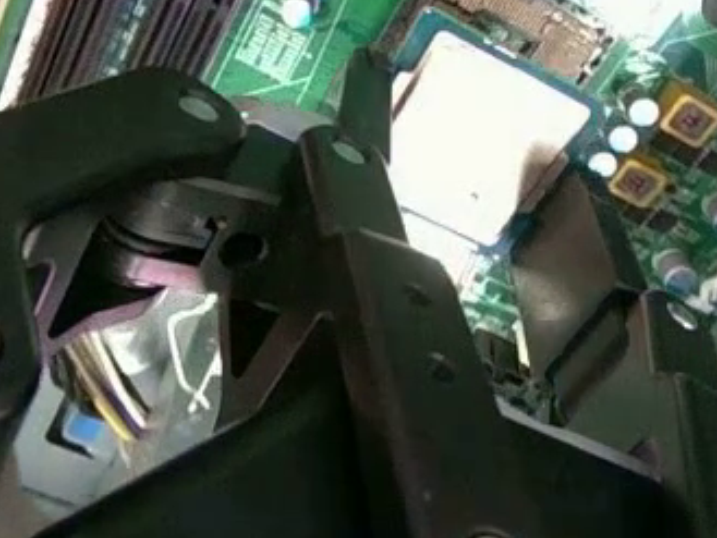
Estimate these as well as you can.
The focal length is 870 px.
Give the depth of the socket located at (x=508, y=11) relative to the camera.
17.2 centimeters.
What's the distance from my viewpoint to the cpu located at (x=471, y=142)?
14.9 centimeters.
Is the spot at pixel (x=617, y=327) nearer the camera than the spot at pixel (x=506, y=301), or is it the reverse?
The spot at pixel (x=617, y=327).
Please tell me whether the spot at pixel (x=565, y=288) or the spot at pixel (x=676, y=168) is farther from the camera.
The spot at pixel (x=676, y=168).
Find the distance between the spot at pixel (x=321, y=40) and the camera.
18.0 centimeters.
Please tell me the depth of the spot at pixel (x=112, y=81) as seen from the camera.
10.3 centimeters.
